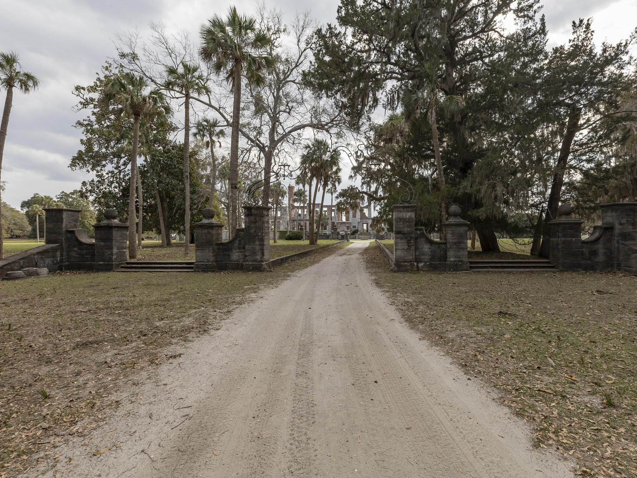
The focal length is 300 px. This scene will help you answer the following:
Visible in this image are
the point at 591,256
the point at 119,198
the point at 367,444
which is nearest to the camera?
the point at 367,444

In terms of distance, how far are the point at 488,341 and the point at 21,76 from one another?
2049cm

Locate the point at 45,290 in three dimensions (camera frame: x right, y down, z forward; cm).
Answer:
(-737, 140, 833)

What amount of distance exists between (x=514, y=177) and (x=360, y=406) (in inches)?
510

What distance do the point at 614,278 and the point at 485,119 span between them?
826 cm

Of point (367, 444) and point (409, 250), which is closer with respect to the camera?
point (367, 444)

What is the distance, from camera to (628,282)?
841 centimetres

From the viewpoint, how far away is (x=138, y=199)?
2338cm

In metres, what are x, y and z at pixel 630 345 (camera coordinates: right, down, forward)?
(4.25, 1.45, 3.83)

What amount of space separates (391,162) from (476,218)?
550 centimetres

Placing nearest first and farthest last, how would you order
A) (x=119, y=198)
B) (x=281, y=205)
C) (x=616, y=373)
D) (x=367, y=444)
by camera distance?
1. (x=367, y=444)
2. (x=616, y=373)
3. (x=119, y=198)
4. (x=281, y=205)

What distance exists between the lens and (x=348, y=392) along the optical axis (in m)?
2.95

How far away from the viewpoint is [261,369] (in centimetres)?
352

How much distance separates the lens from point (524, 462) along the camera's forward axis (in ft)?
6.36

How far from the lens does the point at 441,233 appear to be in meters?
14.1

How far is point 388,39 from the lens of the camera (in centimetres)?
1368

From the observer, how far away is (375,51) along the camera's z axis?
46.6 ft

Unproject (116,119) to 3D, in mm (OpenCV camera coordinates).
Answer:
(-11896, -7049, 18046)

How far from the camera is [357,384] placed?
3113 mm

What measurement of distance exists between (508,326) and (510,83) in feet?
41.4

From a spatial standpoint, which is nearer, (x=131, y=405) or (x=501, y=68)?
(x=131, y=405)

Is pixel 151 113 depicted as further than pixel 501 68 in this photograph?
Yes

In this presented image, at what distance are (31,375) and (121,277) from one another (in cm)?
820
